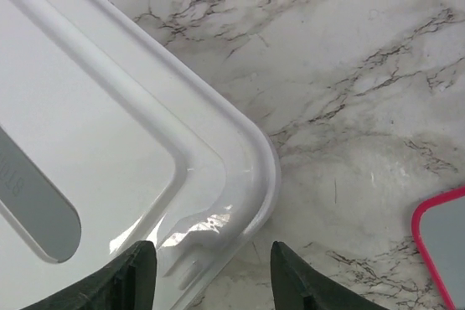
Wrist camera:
Right now, the lid at x=59, y=148 is 102 millimeters from the gripper tips.
